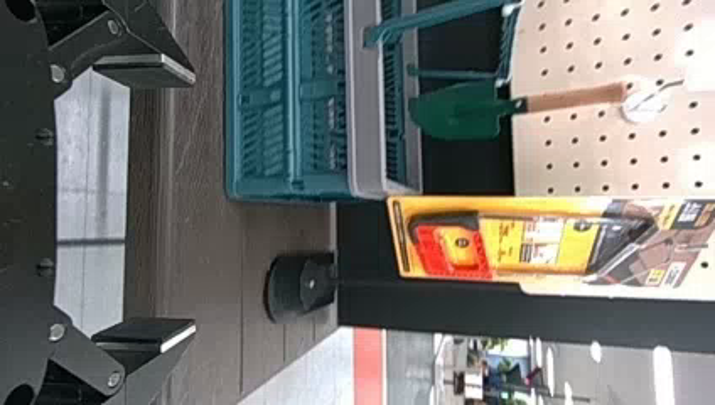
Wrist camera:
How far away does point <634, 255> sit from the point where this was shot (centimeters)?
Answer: 35 centimeters
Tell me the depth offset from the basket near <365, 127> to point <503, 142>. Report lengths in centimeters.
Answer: 18 centimeters
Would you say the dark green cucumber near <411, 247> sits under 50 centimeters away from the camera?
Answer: can't see any dark green cucumber
